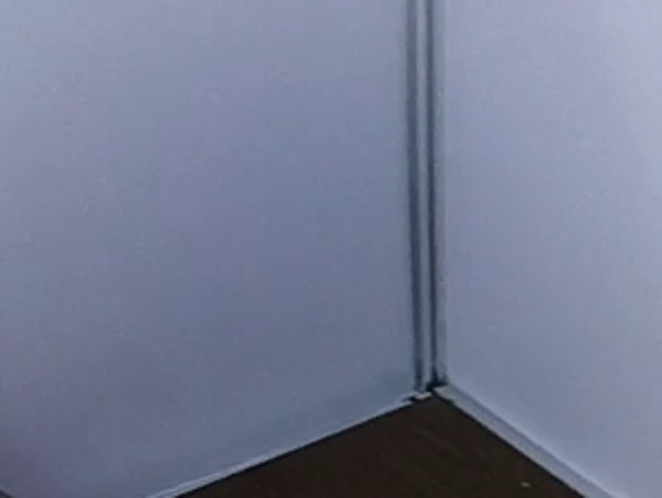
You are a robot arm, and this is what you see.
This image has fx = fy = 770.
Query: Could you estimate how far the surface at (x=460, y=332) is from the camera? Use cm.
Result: 89.8 cm.
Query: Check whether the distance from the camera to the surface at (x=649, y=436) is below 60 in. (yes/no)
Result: Yes.
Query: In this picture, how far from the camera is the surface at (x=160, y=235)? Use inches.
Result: 29.5 in.
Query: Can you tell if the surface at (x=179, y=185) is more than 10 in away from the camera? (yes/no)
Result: Yes.
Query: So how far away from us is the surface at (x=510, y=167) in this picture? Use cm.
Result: 75.2 cm.
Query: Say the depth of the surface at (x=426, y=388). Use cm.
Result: 95.9 cm.
